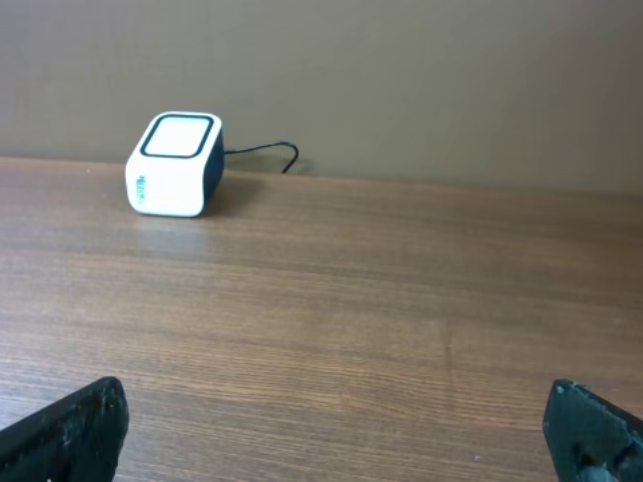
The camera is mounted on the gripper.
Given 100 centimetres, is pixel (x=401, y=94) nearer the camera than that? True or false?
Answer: True.
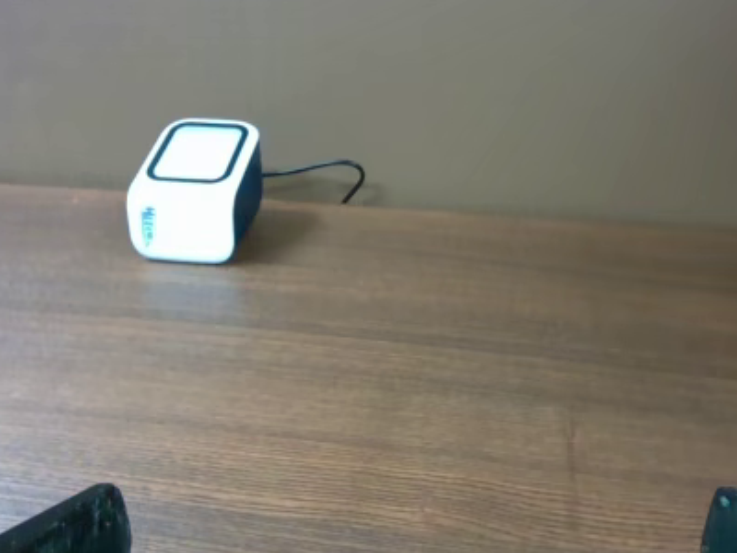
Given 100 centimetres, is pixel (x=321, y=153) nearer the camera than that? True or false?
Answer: True.
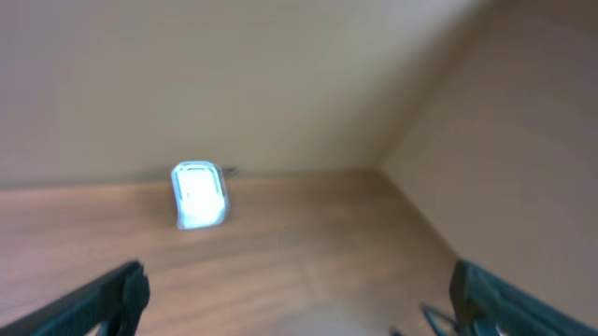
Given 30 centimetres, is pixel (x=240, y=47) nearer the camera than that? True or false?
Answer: False.
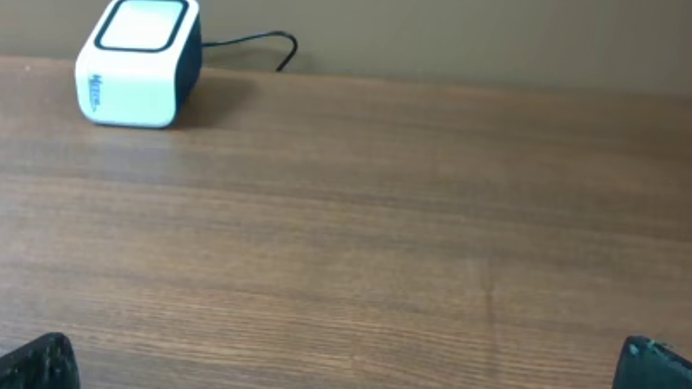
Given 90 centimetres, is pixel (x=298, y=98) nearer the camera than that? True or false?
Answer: True.
